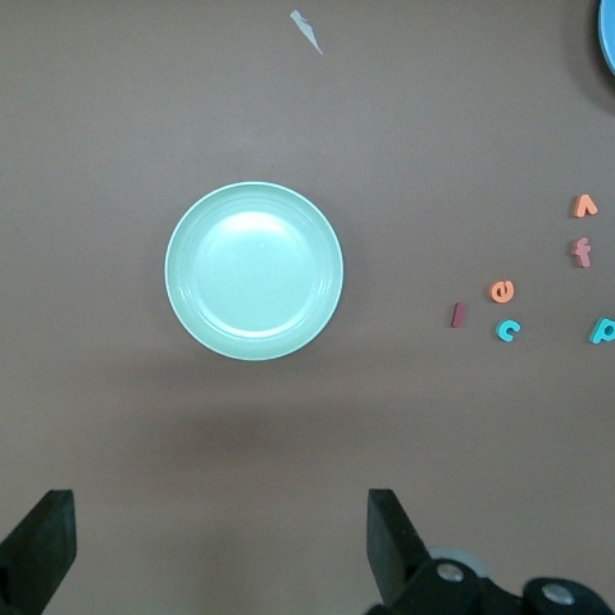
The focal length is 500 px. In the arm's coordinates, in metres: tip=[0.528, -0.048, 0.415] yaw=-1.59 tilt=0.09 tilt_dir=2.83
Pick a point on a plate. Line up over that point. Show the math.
Plate: at (254, 263)
Where the gripper would land: (253, 306)
Offset right in the picture ≈ 0.001 m
Offset up in the picture ≈ 0.049 m
Picture right, in the arm's axes = (cos(yaw), sin(yaw)) = (cos(-1.59), sin(-1.59)) = (-0.019, -1.000)
Picture up, in the arm's axes = (-sin(yaw), cos(yaw)) = (1.000, -0.019)
Move = offset right · picture right + offset up · picture up = 0.001 · (-0.019, -1.000) + 0.049 · (1.000, -0.019) = (0.049, -0.002) m
New position = tip + move = (0.528, -0.048) + (0.049, -0.002) = (0.577, -0.050) m
Distance to move = √(0.049² + (-0.002)²) = 0.049 m
Already lined up (within 0.02 m)? 0.049 ≥ 0.02, so no
